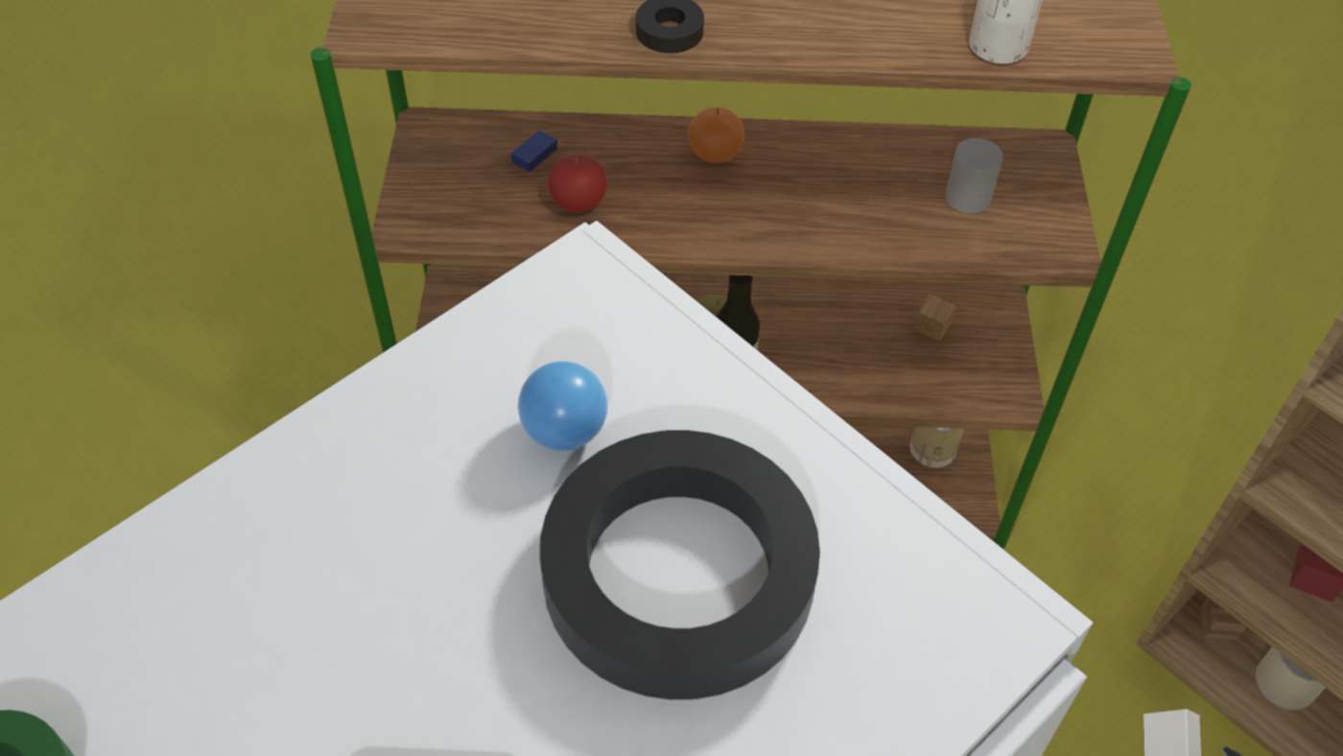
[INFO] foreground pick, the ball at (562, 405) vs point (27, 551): The ball at (562, 405).
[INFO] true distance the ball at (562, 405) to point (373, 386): 4.1 inches.
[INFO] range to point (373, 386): 25.2 inches.
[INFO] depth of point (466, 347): 25.8 inches.
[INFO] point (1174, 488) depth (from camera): 86.7 inches.
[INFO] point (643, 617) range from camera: 22.4 inches.
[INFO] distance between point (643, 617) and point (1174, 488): 71.8 inches.
